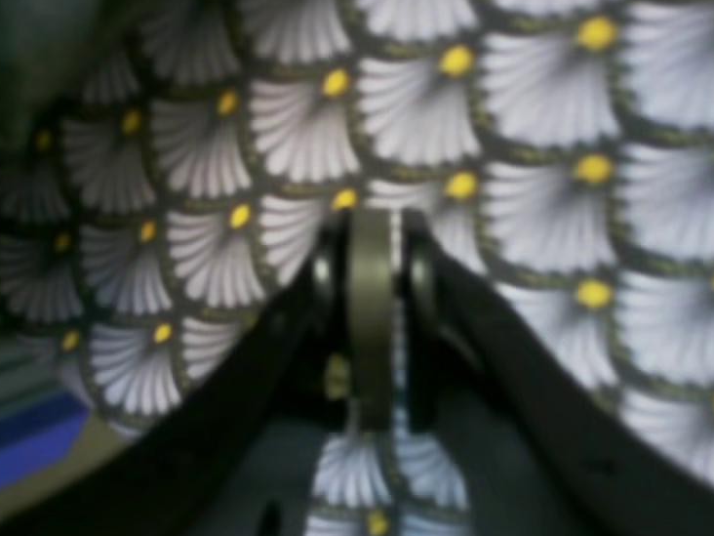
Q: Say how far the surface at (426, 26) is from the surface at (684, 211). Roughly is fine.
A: 7 centimeters
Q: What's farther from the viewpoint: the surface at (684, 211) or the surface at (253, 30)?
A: the surface at (253, 30)
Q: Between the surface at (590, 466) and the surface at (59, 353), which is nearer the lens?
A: the surface at (590, 466)
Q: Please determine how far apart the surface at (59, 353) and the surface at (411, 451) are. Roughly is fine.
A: 10 centimeters
